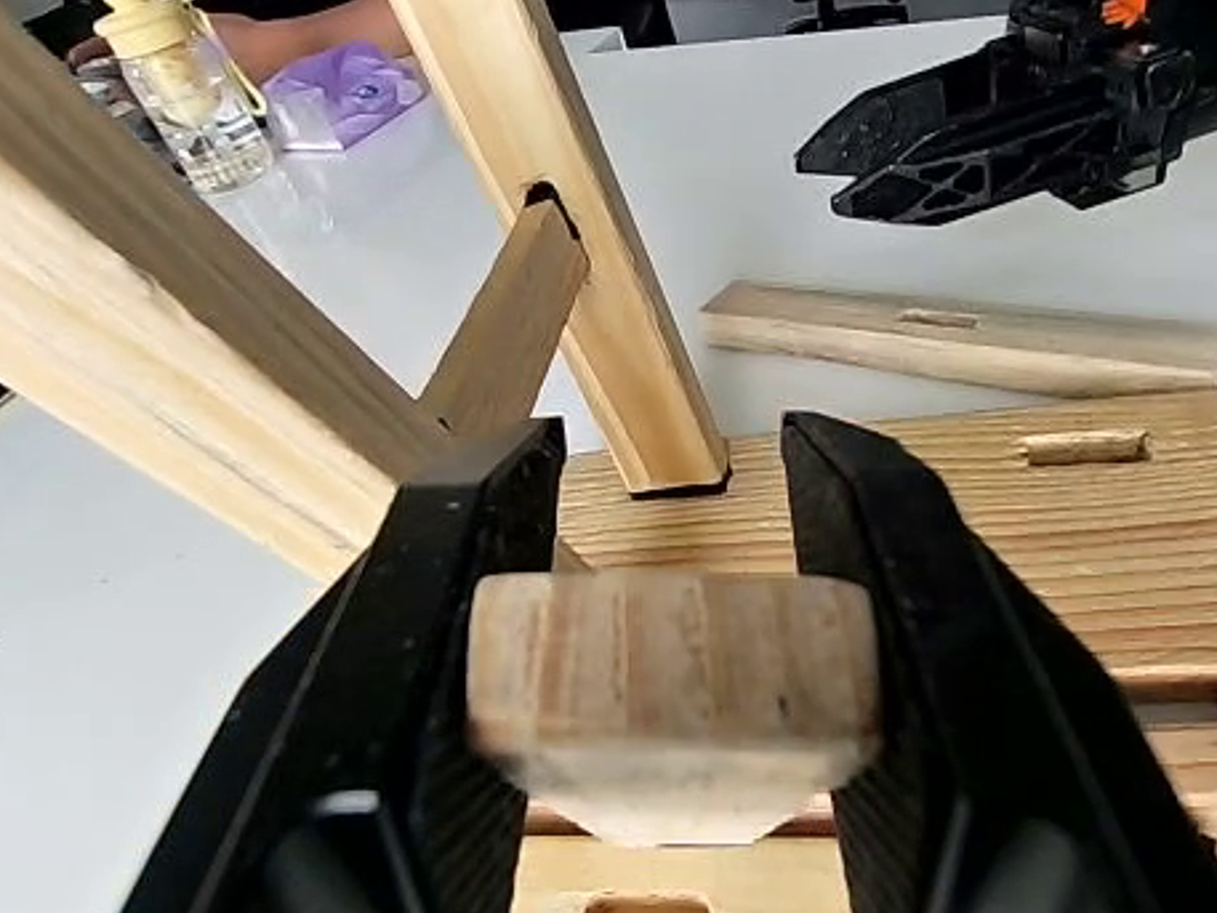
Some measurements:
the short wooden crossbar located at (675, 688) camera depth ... 6 centimeters
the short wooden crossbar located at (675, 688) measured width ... 3 centimeters
